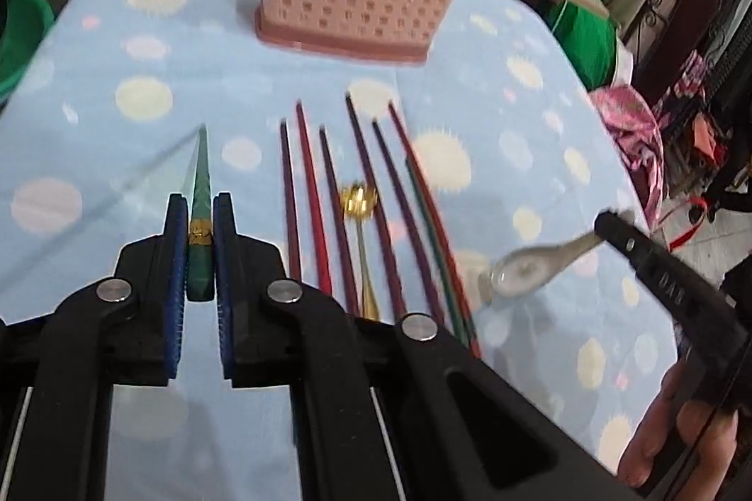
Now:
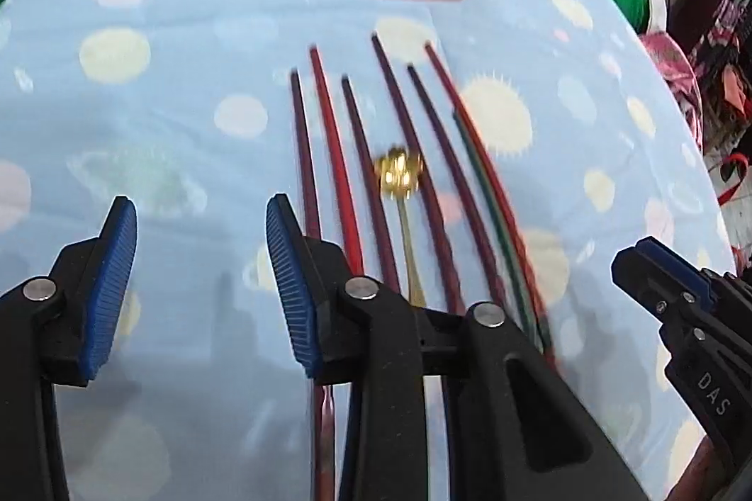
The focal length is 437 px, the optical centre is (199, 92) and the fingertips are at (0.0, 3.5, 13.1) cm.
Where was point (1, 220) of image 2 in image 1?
[56, 224]
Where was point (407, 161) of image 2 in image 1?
[364, 194]
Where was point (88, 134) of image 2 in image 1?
[125, 160]
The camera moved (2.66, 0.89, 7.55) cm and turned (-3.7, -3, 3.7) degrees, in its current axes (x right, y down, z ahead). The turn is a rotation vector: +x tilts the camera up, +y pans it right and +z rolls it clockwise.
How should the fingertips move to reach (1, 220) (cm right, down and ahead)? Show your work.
In image 1: (56, 224)
Lens distortion: too large to triangulate
Estimated depth ≈ 19.6 cm
Right of the camera ≈ -10.0 cm
Down from the camera ≈ 6.5 cm
From the fingertips = (right, down, depth) - fingertips = (-10.0, 6.5, 19.6) - (0.0, 3.5, 13.1) = (-10.0, 3.0, 6.5) cm
Between the fingers? no
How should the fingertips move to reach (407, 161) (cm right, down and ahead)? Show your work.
In image 1: (364, 194)
Lens distortion: too large to triangulate
Estimated depth ≈ 21.2 cm
Right of the camera ≈ 11.0 cm
Down from the camera ≈ 3.7 cm
From the fingertips = (right, down, depth) - fingertips = (11.0, 3.7, 21.2) - (0.0, 3.5, 13.1) = (11.0, 0.2, 8.1) cm
Between the fingers? no
